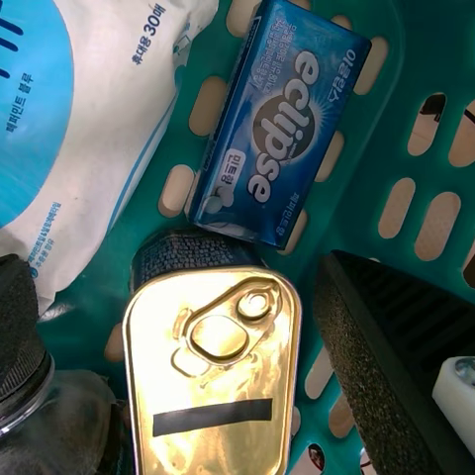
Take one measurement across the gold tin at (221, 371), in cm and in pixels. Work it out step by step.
True size ≈ 5.7 cm
Endpoints: (127, 371), (295, 371)
Apparent size = 295 - 127 = 168 px
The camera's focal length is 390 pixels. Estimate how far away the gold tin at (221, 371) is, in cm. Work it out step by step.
Depth = focal length · true size / apparent size = 390 · 5.7 / 168 = 13.2 cm
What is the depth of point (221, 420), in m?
0.14
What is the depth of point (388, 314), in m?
0.09
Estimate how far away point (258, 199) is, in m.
0.14
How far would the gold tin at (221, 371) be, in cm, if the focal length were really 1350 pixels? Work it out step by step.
Depth = focal length · true size / apparent size = 1350 · 5.7 / 168 = 45.8 cm
